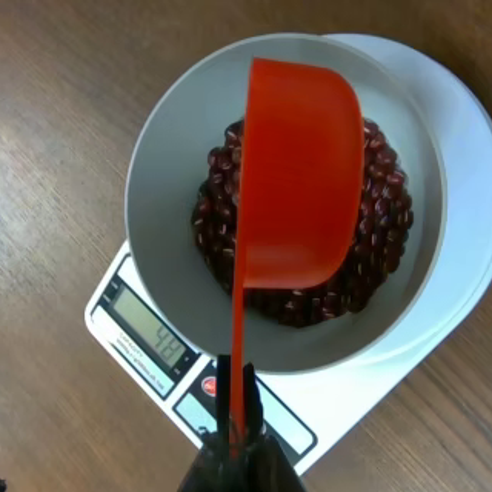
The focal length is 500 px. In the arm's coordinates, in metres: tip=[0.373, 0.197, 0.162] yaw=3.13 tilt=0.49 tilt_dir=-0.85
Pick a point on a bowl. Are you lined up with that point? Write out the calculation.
Bowl: at (159, 171)
Going straight down, the gripper lands at: (332, 359)
Offset right in the picture: about -0.076 m
Offset up in the picture: about 0.070 m
Picture right, in the arm's axes = (cos(yaw), sin(yaw)) = (cos(3.13), sin(3.13)) = (-1.000, 0.012)
Picture up, in the arm's axes = (-sin(yaw), cos(yaw)) = (-0.012, -1.000)
Move = offset right * picture right + offset up * picture up = -0.076 * (-1.000, 0.012) + 0.070 * (-0.012, -1.000) = (0.075, -0.071) m
Goal = tip + move = (0.373, 0.197) + (0.075, -0.071) = (0.448, 0.126) m
Length of the move = sqrt(0.075^2 + (-0.071)^2) = 0.103 m
Lined up (within 0.02 m)? 0.103 >= 0.02, so no
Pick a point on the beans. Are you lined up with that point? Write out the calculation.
Beans: at (385, 231)
Going straight down, the gripper lands at: (332, 359)
Offset right in the picture: about 0.014 m
Offset up in the picture: about 0.045 m
Picture right, in the arm's axes = (cos(yaw), sin(yaw)) = (cos(3.13), sin(3.13)) = (-1.000, 0.012)
Picture up, in the arm's axes = (-sin(yaw), cos(yaw)) = (-0.012, -1.000)
Move = offset right * picture right + offset up * picture up = 0.014 * (-1.000, 0.012) + 0.045 * (-0.012, -1.000) = (-0.015, -0.045) m
Goal = tip + move = (0.373, 0.197) + (-0.015, -0.045) = (0.358, 0.152) m
Length of the move = sqrt((-0.015)^2 + (-0.045)^2) = 0.047 m
Lined up (within 0.02 m)? 0.047 >= 0.02, so no
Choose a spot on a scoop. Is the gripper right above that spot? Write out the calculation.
Scoop: at (300, 154)
Going straight down, the gripper lands at: (332, 359)
Offset right in the picture: about 0.009 m, ignoring height (the point only appears left of the landing spot because of the viewpoint)
Offset up in the picture: about 0.056 m
Picture right, in the arm's axes = (cos(yaw), sin(yaw)) = (cos(3.13), sin(3.13)) = (-1.000, 0.012)
Picture up, in the arm's axes = (-sin(yaw), cos(yaw)) = (-0.012, -1.000)
Move = offset right * picture right + offset up * picture up = 0.009 * (-1.000, 0.012) + 0.056 * (-0.012, -1.000) = (-0.010, -0.056) m
Goal = tip + move = (0.373, 0.197) + (-0.010, -0.056) = (0.363, 0.141) m
Length of the move = sqrt((-0.010)^2 + (-0.056)^2) = 0.057 m
Lined up (within 0.02 m)? 0.057 >= 0.02, so no
